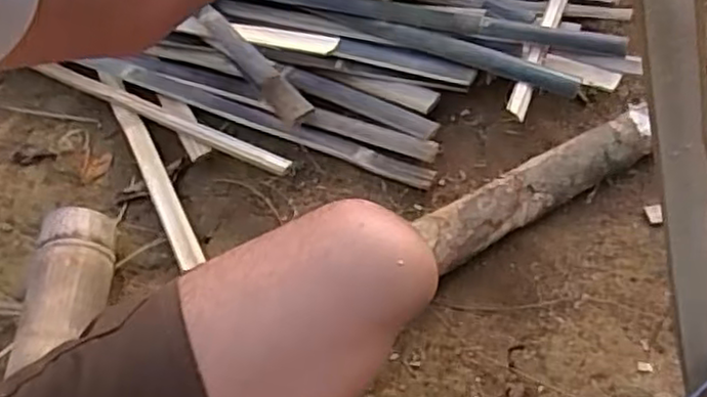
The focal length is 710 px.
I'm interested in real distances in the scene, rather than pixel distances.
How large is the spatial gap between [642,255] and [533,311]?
0.512ft

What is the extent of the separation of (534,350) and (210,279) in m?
0.425

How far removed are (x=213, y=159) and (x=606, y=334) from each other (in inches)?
21.91

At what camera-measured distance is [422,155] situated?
0.908m

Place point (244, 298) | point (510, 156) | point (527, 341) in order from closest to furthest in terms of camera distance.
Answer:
1. point (244, 298)
2. point (527, 341)
3. point (510, 156)

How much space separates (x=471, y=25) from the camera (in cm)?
97.0

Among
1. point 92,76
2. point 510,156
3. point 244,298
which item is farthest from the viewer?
point 92,76

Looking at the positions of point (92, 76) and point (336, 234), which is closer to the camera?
point (336, 234)

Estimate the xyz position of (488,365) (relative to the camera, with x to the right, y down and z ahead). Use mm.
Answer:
(147, 183, 770)

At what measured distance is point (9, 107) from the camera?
1147 millimetres

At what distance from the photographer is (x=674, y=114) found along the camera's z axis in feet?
1.304

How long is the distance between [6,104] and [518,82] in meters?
0.808

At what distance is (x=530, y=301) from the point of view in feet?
2.657

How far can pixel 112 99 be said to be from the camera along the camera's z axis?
1.070 m

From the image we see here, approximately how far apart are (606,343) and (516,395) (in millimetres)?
117

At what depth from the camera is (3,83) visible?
3.815ft

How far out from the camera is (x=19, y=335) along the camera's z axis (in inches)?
30.64

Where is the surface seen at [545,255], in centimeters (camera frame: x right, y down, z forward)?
(23.1, 6.8, 84.0)

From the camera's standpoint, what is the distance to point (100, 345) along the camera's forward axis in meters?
0.492

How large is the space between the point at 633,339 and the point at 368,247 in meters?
0.427

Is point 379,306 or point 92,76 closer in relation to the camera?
point 379,306

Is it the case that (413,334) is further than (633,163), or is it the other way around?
(633,163)

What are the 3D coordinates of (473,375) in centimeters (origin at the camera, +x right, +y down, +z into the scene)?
(13.0, 19.1, 76.4)
